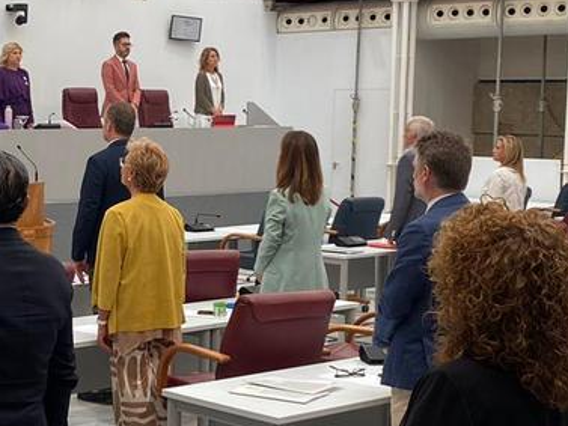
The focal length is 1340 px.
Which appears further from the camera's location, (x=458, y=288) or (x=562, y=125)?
(x=562, y=125)

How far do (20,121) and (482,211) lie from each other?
37.0ft

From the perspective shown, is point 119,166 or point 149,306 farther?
point 119,166

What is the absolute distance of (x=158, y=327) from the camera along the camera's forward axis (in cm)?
549

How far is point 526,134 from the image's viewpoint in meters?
19.9

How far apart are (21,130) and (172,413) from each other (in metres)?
7.71

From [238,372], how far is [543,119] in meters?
13.5

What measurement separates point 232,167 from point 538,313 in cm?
1221

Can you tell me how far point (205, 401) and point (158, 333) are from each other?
2.51ft

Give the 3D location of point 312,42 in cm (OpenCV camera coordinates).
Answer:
(36, -233, 1877)

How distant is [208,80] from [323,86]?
3.91 meters

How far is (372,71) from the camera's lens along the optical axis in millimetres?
18240

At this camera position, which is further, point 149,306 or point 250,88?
point 250,88

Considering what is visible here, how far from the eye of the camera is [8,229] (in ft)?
11.1

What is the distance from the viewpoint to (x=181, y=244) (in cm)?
553

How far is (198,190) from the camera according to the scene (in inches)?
556

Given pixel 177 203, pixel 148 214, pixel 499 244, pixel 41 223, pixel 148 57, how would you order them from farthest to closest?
pixel 148 57
pixel 177 203
pixel 41 223
pixel 148 214
pixel 499 244

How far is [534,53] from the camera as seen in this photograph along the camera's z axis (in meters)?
19.6

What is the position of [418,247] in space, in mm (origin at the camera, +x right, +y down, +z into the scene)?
(437, 118, 4605)

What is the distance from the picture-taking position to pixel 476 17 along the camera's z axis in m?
17.3

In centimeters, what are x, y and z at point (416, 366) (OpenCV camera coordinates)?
(45, 53, 472)

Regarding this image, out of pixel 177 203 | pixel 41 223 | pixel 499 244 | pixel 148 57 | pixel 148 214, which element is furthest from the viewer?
pixel 148 57

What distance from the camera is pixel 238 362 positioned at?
5.68 m
